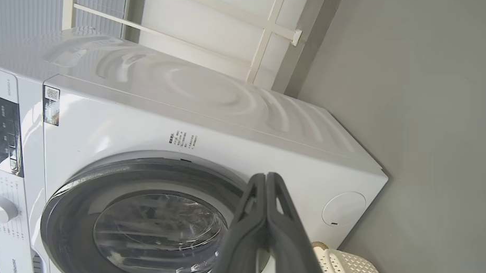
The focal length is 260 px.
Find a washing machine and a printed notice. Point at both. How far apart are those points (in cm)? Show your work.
Washing machine: at (125, 141), depth ≈ 41.2 cm
Printed notice: at (184, 140), depth ≈ 43.0 cm
Offset in the image plane ≈ 8.9 cm
Depth offset = 43.0 - 41.2 = 1.8 cm
Straight-line distance = √(offset in the image plane² + depth offset²) = √(8.9² + 1.8²) = 9.1 cm
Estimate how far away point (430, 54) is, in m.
0.557
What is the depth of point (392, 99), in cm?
63.8
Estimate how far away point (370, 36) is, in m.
0.791
